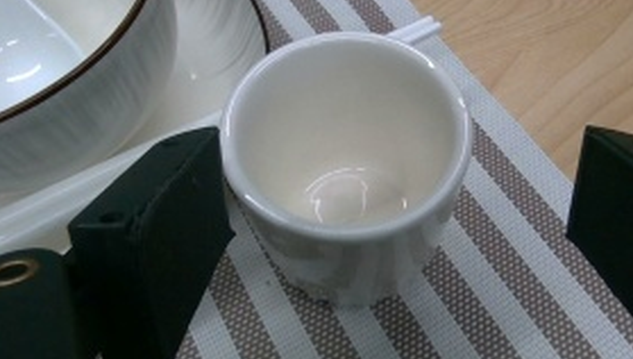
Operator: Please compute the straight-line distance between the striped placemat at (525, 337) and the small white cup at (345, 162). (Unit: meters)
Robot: 0.087 meters
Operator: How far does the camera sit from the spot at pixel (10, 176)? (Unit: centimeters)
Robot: 14.7 centimeters
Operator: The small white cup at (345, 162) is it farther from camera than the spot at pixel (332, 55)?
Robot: Yep
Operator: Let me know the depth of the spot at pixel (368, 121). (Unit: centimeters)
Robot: 16.5 centimeters
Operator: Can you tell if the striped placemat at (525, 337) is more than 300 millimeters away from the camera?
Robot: Nope
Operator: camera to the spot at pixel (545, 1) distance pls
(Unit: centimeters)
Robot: 23.4 centimeters
